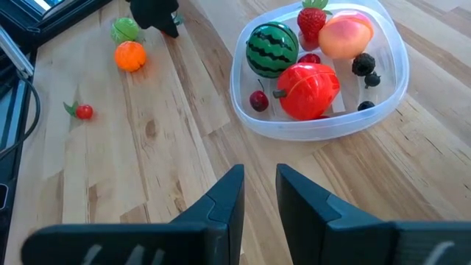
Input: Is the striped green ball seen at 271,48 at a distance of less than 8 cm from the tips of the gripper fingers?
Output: Nope.
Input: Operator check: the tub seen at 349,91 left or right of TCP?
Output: right
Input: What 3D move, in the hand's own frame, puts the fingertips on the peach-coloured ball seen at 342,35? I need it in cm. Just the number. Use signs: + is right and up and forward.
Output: (+10, +7, +18)
